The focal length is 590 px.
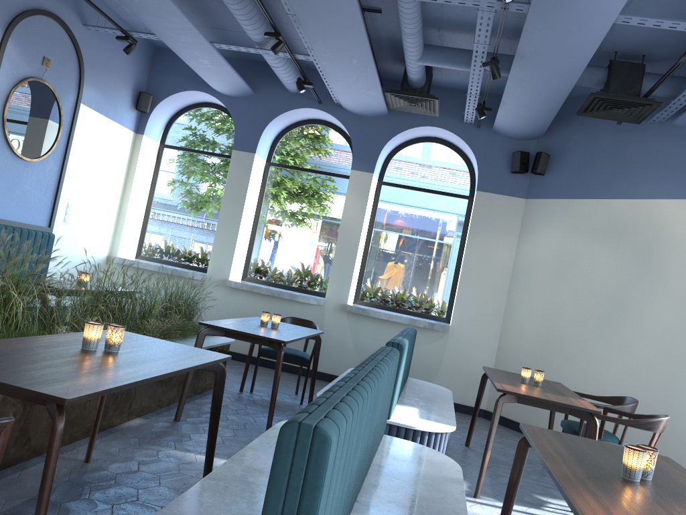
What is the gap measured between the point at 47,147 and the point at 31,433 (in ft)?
13.8

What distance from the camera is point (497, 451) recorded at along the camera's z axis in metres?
5.53

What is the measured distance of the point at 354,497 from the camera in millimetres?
2147

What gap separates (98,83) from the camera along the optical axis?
708 centimetres

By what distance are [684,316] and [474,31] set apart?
334 centimetres

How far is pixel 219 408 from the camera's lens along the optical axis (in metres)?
3.19

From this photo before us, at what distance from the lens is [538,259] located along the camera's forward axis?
6.89 metres

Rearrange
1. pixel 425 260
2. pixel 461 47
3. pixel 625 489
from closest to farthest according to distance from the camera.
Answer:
pixel 625 489 → pixel 461 47 → pixel 425 260

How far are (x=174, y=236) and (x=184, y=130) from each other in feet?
5.01

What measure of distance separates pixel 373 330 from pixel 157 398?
337 centimetres

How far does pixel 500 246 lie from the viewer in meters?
7.20

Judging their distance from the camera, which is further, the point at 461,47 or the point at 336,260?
the point at 336,260

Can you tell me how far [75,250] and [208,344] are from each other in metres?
2.94

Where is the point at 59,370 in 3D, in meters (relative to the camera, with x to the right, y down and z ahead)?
(-1.02, 0.41, 2.14)

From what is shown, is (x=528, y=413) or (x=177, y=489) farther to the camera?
(x=528, y=413)

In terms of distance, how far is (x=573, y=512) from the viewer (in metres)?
1.74

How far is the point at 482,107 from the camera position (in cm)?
646

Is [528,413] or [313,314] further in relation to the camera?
[313,314]

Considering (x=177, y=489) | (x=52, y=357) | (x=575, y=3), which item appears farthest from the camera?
(x=575, y=3)

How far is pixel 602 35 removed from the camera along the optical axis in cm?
443

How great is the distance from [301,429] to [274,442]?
5.36 ft

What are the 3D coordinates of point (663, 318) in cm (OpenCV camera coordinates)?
(304, 58, 564)

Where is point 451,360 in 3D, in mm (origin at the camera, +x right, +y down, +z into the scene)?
(1312, 1247, 7202)
